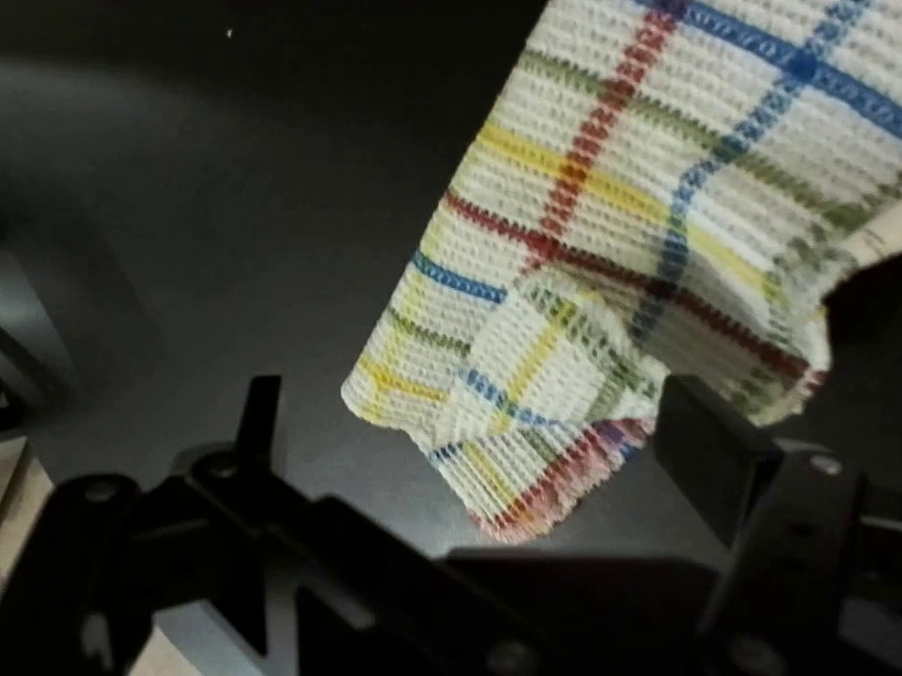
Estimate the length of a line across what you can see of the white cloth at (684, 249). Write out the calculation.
True size ≈ 12.8 cm
Endpoints: (475, 137), (827, 327)
Size in pixels = √((827 - 475)² + (327 - 137)²) = 400 px
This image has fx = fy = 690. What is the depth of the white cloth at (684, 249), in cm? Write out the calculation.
Depth = focal length · true size / size in pixels = 690 · 12.8 / 400 = 22.1 cm
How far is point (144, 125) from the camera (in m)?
0.429
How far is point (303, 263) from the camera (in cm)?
36.4
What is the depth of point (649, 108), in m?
0.232
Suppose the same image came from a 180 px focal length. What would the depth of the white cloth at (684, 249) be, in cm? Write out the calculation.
Depth = focal length · true size / size in pixels = 180 · 12.8 / 400 = 5.8 cm
